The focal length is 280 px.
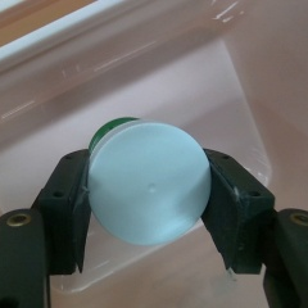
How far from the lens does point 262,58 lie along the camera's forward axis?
19.7 cm

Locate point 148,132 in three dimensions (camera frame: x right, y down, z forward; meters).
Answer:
(-0.002, -0.007, 0.088)

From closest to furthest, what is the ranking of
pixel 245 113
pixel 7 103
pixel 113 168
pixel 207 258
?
pixel 113 168 < pixel 7 103 < pixel 207 258 < pixel 245 113

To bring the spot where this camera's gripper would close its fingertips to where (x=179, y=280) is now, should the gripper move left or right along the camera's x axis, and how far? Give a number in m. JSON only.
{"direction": "right", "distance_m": 0.022}

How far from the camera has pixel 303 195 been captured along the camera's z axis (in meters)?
0.215

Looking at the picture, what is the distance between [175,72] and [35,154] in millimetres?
119

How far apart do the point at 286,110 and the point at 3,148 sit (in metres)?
0.197

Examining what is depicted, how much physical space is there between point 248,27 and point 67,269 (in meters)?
0.189

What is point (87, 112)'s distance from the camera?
7.76 inches

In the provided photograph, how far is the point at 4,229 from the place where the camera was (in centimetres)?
6.1

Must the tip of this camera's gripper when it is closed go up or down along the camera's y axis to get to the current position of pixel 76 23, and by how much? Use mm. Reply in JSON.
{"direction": "up", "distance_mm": 44}

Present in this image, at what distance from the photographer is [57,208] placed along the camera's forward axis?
69 mm

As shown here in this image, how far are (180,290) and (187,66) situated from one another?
0.517ft

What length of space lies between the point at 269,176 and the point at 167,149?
0.181m

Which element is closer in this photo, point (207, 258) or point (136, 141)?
point (136, 141)

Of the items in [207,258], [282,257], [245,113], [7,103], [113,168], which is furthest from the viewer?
[245,113]

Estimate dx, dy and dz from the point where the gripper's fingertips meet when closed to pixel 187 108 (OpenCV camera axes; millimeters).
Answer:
(29, -42, 103)

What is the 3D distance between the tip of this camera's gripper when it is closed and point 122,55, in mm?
115

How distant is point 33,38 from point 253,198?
0.237ft

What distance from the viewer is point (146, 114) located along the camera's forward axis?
20.9 centimetres

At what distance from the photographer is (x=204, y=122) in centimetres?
22.3

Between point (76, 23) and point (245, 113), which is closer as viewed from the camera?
point (76, 23)

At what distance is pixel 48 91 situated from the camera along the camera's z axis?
0.186 meters

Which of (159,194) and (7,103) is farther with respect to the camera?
(7,103)

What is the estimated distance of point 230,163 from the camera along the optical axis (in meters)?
0.095

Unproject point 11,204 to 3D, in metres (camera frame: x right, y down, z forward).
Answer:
(-0.105, 0.037, 0.193)

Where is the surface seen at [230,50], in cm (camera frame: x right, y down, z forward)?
(5.6, -7.7, 21.6)
